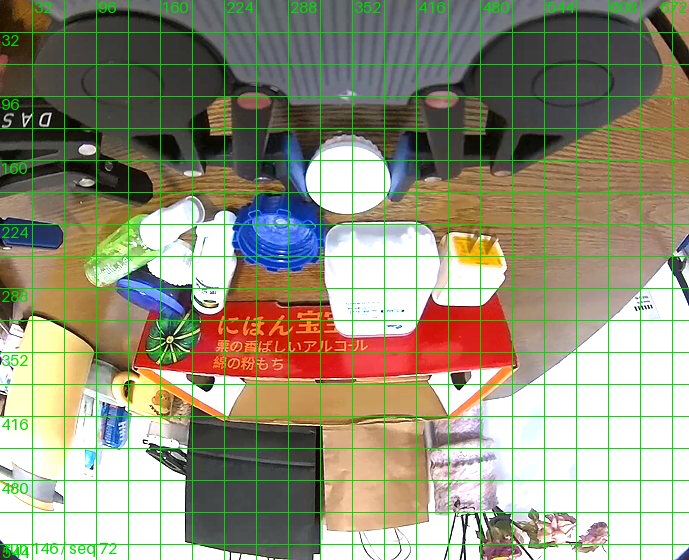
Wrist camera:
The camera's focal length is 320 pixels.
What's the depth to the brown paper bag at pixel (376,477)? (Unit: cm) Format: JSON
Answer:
{"estimate_cm": 53.2}
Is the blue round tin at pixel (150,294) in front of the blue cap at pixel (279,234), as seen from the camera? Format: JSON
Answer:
{"estimate": false}
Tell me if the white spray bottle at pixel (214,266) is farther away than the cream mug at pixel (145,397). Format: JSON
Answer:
{"estimate": false}
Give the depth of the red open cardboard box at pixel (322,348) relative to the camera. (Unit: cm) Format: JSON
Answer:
{"estimate_cm": 24.1}
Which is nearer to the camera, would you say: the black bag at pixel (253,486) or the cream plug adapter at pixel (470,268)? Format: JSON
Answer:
{"estimate": "cream plug adapter"}
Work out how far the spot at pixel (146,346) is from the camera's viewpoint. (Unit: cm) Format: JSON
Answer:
{"estimate_cm": 24.8}
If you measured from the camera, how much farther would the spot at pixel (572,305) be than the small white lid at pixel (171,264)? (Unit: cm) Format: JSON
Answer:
{"estimate_cm": 9.2}
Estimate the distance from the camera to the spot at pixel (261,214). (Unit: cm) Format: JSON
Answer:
{"estimate_cm": 16.3}
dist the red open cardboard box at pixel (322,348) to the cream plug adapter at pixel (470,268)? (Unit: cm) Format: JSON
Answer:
{"estimate_cm": 12.5}
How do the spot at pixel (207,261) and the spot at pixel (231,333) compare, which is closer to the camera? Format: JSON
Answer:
{"estimate": "spot at pixel (207,261)"}
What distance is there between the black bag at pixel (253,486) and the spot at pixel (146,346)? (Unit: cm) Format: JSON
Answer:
{"estimate_cm": 39.9}
